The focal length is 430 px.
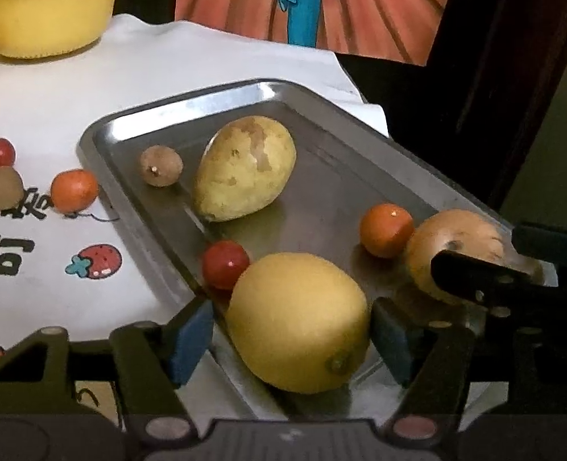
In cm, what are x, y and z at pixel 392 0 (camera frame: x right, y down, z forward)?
(23.9, -50.0, 80.1)

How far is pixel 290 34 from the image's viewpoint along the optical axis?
82.4 cm

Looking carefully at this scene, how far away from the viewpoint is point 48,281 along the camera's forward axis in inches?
7.57

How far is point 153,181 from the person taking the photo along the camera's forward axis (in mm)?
256

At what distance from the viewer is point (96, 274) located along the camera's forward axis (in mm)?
203

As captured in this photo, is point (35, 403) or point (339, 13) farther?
point (339, 13)

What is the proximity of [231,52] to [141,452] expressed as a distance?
51.2 centimetres

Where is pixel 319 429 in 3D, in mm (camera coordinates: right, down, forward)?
(5, 31, 60)

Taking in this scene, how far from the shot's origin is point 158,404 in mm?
69

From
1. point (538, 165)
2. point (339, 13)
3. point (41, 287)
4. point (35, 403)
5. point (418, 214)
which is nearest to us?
point (35, 403)

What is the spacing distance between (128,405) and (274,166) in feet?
0.596

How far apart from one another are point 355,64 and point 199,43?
19.68 inches

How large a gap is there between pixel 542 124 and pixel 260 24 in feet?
2.033

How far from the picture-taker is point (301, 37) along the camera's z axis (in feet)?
2.734

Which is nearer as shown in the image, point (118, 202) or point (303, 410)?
point (303, 410)

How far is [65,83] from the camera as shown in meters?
0.368

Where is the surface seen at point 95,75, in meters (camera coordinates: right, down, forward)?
(-0.199, -0.160, 0.391)

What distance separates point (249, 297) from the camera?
135mm

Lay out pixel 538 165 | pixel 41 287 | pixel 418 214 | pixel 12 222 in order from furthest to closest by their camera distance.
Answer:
1. pixel 538 165
2. pixel 418 214
3. pixel 12 222
4. pixel 41 287

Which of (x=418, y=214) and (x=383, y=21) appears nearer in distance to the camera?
(x=418, y=214)

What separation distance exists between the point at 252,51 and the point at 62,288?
1.373 ft

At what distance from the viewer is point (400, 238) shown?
229mm

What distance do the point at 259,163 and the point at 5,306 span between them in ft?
0.510
